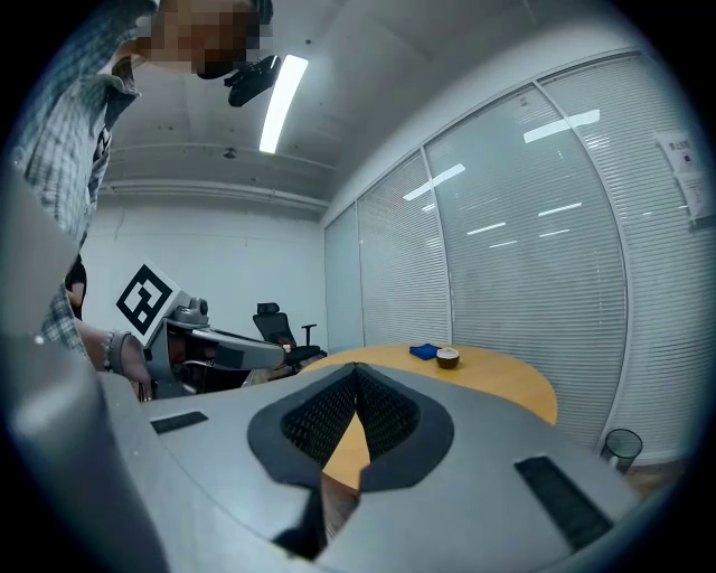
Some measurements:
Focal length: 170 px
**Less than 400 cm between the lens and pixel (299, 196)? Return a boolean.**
true

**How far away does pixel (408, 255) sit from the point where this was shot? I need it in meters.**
1.414

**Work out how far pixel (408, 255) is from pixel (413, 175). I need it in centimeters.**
74.7

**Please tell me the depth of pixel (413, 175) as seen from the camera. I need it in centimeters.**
133.6

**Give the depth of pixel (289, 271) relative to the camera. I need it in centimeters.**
272.0

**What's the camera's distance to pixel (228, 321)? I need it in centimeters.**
220.1

